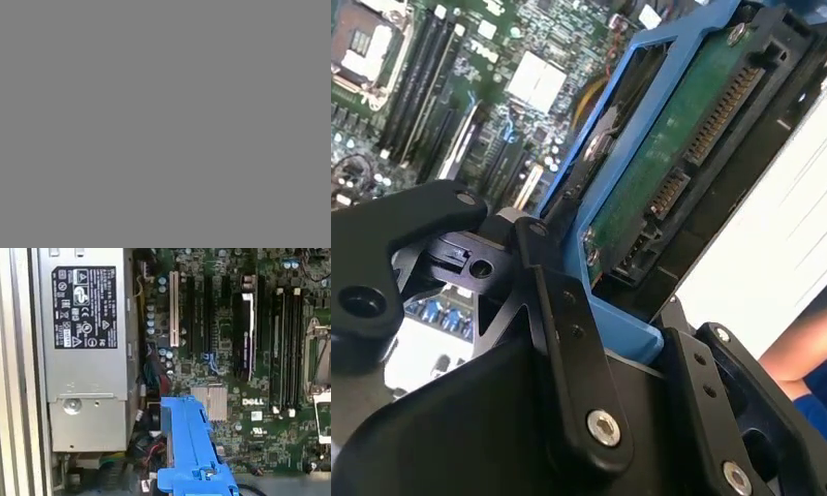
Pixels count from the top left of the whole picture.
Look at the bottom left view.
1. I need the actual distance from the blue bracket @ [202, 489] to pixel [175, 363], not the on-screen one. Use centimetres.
34.0cm.
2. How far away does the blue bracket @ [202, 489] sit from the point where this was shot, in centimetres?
12.0cm.
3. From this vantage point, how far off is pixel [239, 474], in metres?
0.481m.
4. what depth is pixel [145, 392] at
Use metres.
0.463m.
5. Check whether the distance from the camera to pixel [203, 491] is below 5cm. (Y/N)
N.
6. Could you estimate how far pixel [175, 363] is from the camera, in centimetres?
45.6cm.
